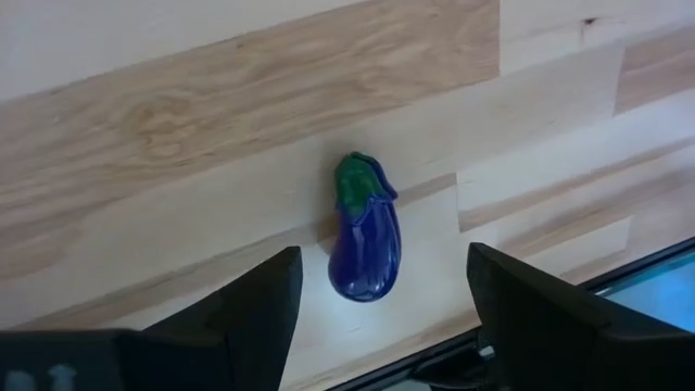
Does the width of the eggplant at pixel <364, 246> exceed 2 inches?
No
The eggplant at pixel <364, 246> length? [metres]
Roughly 0.072 metres
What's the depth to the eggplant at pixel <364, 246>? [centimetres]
Roughly 16.2 centimetres
